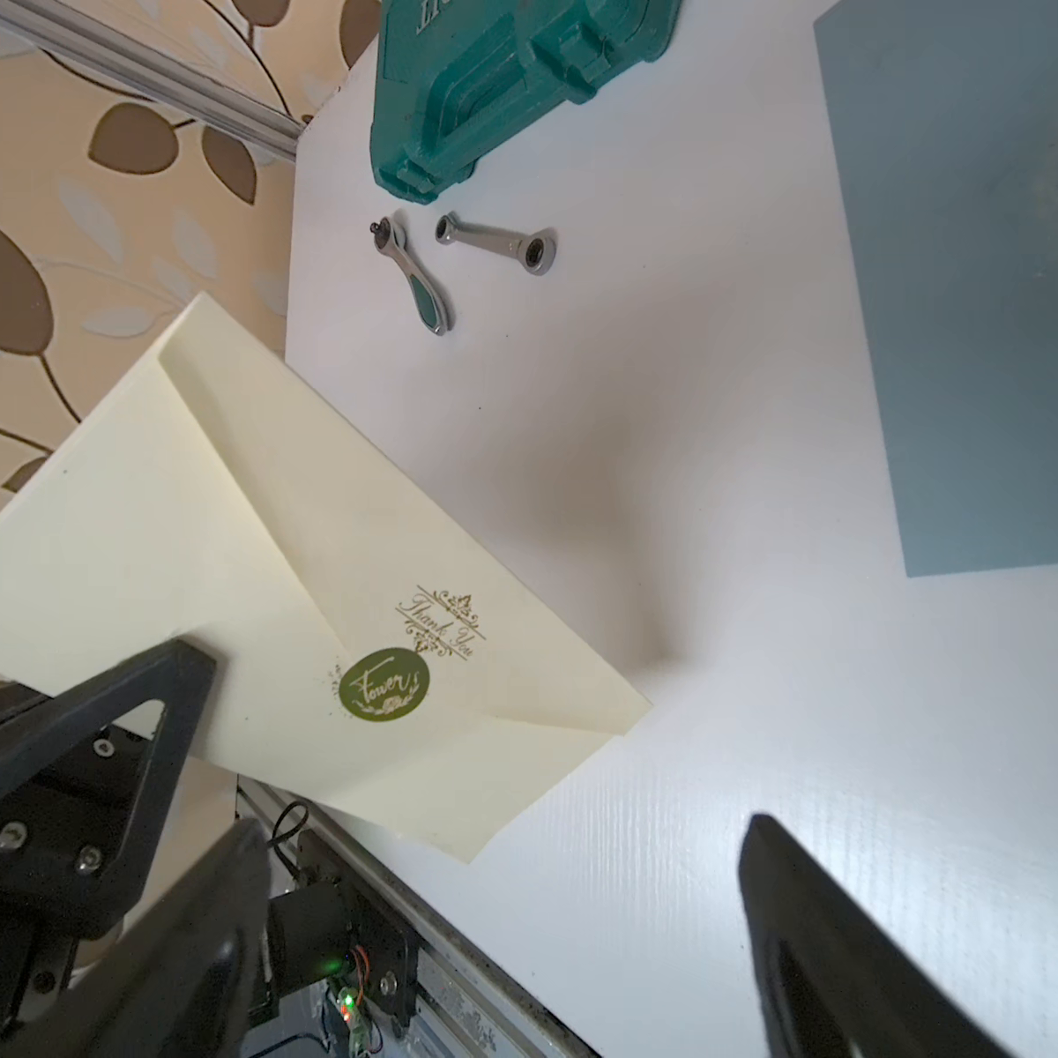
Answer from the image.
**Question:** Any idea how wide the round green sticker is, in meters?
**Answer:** 0.031 m

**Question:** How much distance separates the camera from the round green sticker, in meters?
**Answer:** 0.205 m

